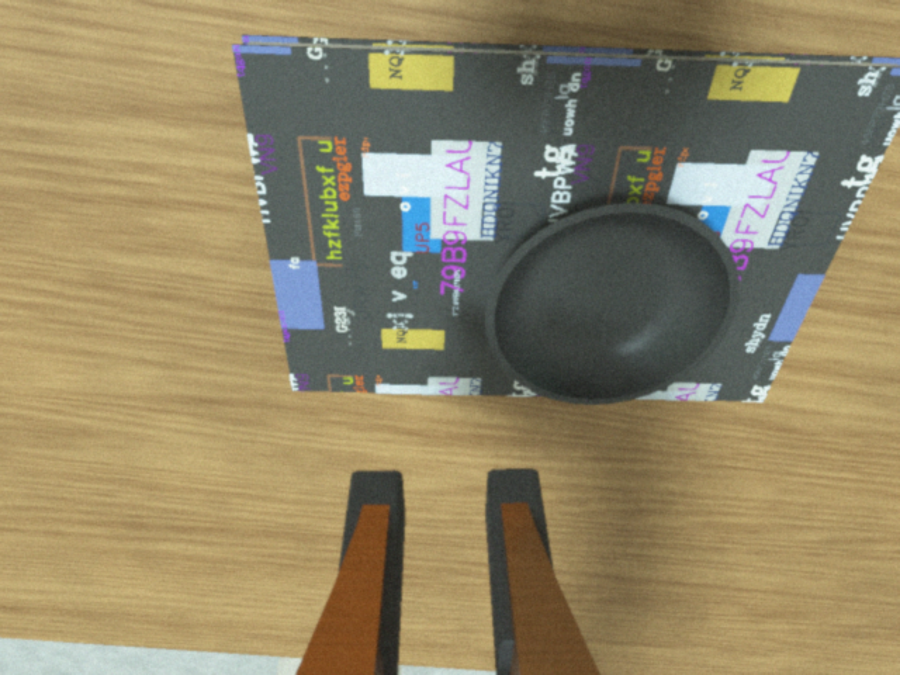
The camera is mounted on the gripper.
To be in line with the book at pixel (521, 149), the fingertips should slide 2.4 centimeters right.
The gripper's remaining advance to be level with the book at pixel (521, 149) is 10.2 centimeters.
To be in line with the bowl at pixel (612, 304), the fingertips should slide 5.9 centimeters right.
